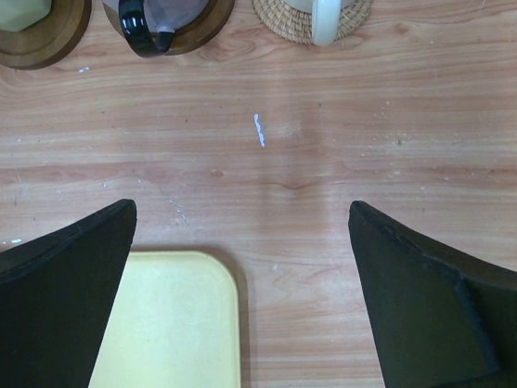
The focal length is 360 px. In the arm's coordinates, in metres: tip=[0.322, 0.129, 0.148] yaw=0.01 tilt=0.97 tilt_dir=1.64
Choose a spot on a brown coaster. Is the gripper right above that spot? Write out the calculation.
Brown coaster: at (290, 23)
Where the gripper would land: (262, 204)
Offset right in the picture ≈ 0.022 m
Offset up in the picture ≈ 0.140 m
Picture right, in the arm's axes = (cos(yaw), sin(yaw)) = (cos(0.01), sin(0.01)) = (1.000, 0.010)
Picture up, in the arm's axes = (-sin(yaw), cos(yaw)) = (-0.010, 1.000)
Move = offset right × picture right + offset up × picture up = 0.022 × (1.000, 0.010) + 0.140 × (-0.010, 1.000) = (0.021, 0.140) m
Target = tip + move = (0.322, 0.129) + (0.021, 0.140) = (0.343, 0.269) m
Distance to move = √(0.021² + 0.140²) = 0.142 m
Lined up (within 0.02 m)? 0.142 ≥ 0.02, so no
